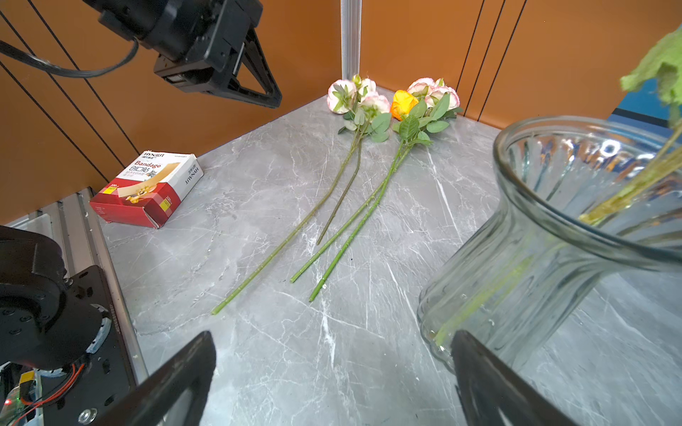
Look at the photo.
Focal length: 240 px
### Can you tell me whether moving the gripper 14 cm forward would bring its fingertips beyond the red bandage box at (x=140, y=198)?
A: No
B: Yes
A

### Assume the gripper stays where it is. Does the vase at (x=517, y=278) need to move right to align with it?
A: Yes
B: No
B

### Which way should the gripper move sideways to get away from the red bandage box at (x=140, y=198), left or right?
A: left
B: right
B

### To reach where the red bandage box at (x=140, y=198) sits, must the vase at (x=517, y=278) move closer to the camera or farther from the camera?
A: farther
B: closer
A

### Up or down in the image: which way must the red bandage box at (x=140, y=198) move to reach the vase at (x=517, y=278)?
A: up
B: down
B

